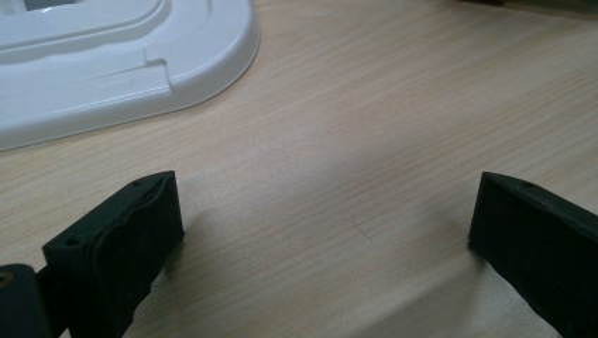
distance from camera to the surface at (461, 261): 9.9 centimetres
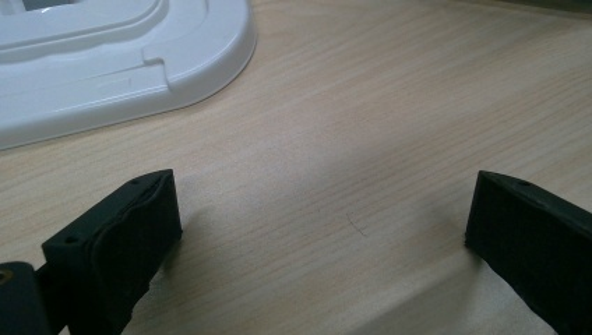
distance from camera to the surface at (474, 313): 9.2 centimetres
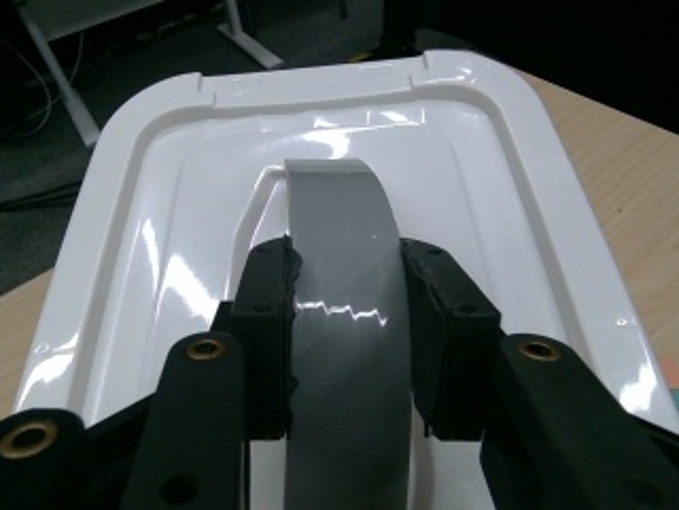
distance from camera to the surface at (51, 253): 127.4 centimetres
